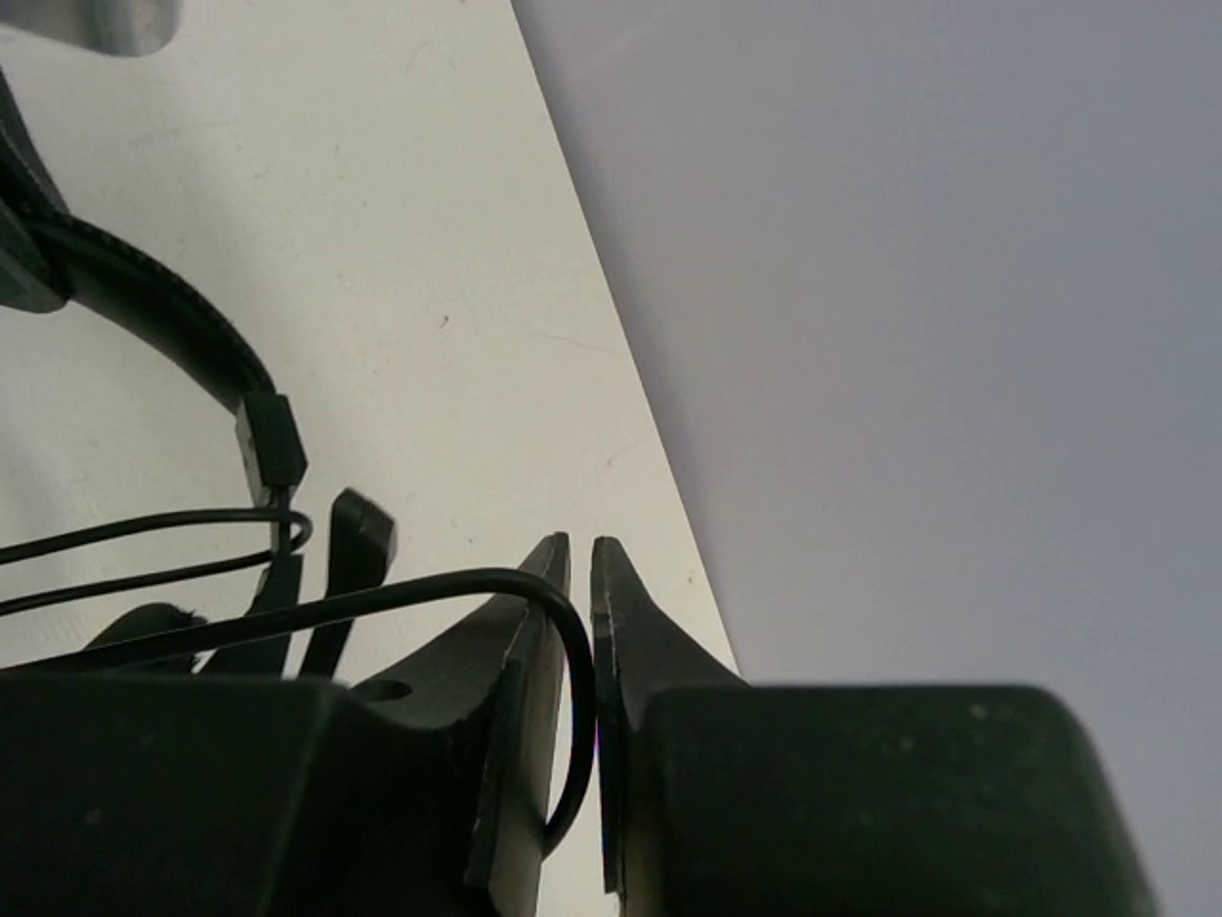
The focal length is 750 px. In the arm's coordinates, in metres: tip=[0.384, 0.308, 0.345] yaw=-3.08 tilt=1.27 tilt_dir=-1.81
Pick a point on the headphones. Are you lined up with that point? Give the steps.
Headphones: pixel (58, 258)
Going straight down, the gripper lands at: (152, 617)
Error right in the picture: about -0.084 m
Error up in the picture: about 0.069 m
Picture right, in the arm's axes = (cos(yaw), sin(yaw)) = (cos(-3.08), sin(-3.08)) = (-0.998, -0.062)
Picture up, in the arm's axes = (-sin(yaw), cos(yaw)) = (0.062, -0.998)
Move = error right * picture right + error up * picture up = -0.084 * (-0.998, -0.062) + 0.069 * (0.062, -0.998) = (0.088, -0.064) m
Goal = tip + move = (0.384, 0.308) + (0.088, -0.064) = (0.472, 0.244) m
Distance to move = sqrt(0.088^2 + (-0.064)^2) = 0.109 m
Lined up (within 0.02 m)? 0.109 >= 0.02, so no
